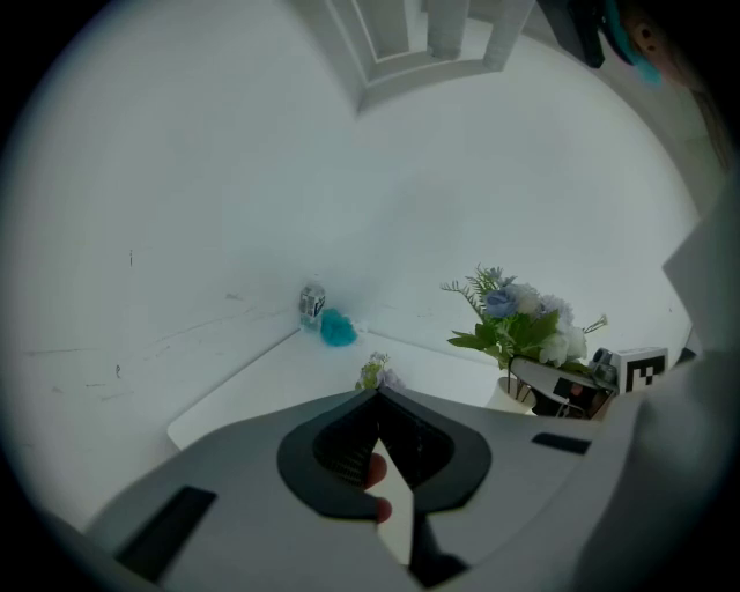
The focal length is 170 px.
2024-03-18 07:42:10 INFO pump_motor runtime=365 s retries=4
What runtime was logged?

365 s

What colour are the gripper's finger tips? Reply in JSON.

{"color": "black"}

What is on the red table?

The table is white, not red.

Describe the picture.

A gripper with dark fingers points toward a white table by a pale wall, with an arrangement of flowers on the right and a bright blue object near the back.

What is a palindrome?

A palindrome is a word or phrase that reads the same forwards and backwards.

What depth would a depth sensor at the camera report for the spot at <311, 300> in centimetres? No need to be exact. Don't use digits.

Fifty-two centimetres

